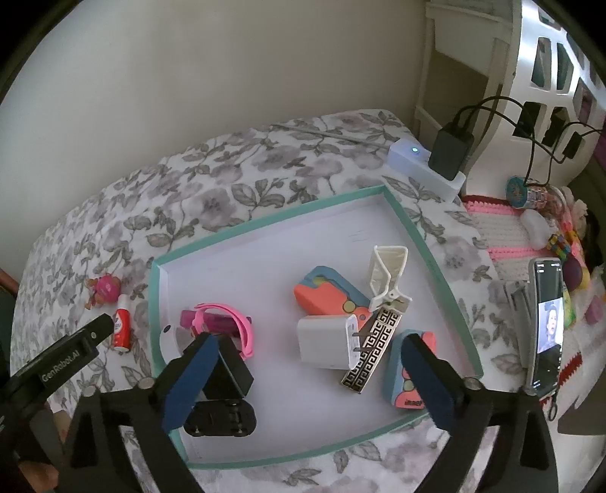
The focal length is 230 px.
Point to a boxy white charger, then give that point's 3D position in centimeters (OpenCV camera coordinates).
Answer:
[328, 347], at (1.5, 5.8, 16.4)

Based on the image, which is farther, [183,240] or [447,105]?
[447,105]

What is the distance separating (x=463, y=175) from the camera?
250 millimetres

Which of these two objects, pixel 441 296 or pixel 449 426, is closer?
pixel 449 426

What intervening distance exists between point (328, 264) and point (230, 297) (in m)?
0.11

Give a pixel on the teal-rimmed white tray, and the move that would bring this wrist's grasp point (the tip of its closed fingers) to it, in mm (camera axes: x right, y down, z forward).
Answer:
(265, 224), offset (-46, -83, 117)

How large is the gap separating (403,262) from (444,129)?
178mm

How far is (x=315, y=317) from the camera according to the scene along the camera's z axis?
18.1 centimetres

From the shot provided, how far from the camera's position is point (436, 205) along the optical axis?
0.26 metres

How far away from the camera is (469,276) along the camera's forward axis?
21.7 centimetres

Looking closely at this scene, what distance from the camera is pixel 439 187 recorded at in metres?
0.26

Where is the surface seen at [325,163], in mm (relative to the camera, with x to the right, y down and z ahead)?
(25, -148, 308)

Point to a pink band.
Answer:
(247, 330)

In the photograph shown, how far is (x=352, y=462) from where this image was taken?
15.1 centimetres

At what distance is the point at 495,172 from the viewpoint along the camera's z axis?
0.792 feet

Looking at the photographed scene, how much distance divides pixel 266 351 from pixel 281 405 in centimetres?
5.2

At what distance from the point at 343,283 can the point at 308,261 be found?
1.98 inches

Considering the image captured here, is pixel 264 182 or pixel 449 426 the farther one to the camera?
pixel 264 182

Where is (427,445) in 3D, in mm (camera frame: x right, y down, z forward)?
(111, 165, 148)

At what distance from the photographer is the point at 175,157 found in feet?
1.23

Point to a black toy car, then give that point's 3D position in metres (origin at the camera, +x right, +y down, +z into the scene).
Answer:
[220, 419], at (-0.073, 0.126, 0.155)
